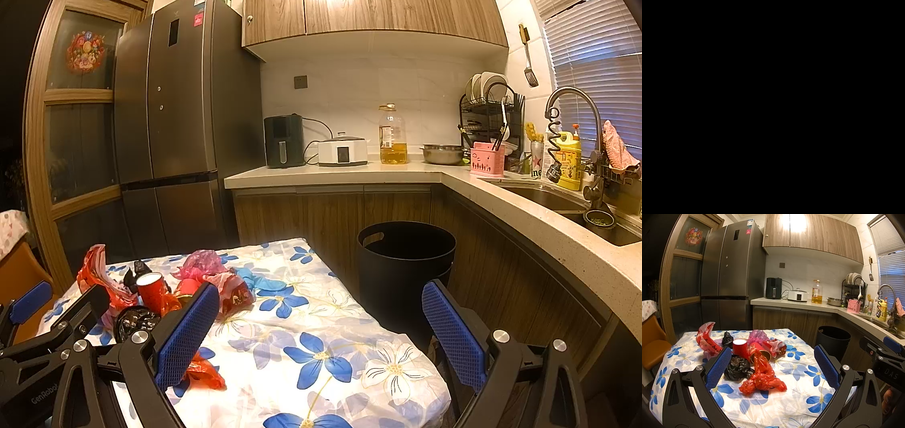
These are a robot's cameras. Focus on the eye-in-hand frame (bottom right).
### The spot at pixel column 849, row 269 or the table located at column 790, row 404: which one is nearer the camera? Use a full sentence.
Depth-wise, of the spot at pixel column 849, row 269 and the table located at column 790, row 404, the nearer is the table located at column 790, row 404.

### The spot at pixel column 710, row 278 is it farther from camera than the spot at pixel column 797, row 276?
No

### What depth does the camera see the spot at pixel column 699, row 313 at? Use a full sentence.
Looking through the camera, the spot at pixel column 699, row 313 is about 1.185 metres away.

### How far is the spot at pixel column 797, row 276 located from the table located at column 790, row 404? Use a full sentence.
The estimated distance from the table located at column 790, row 404 to the spot at pixel column 797, row 276 is 1.609 metres.

### What's the distance from my viewpoint to the spot at pixel column 738, row 359? Use a full sentence.
The camera sees the spot at pixel column 738, row 359 at a depth of 0.281 metres.

### What depth would a depth sensor at the camera report for the spot at pixel column 696, row 301? Use a full sentence.
The spot at pixel column 696, row 301 lies at roughly 1.062 metres from the camera.

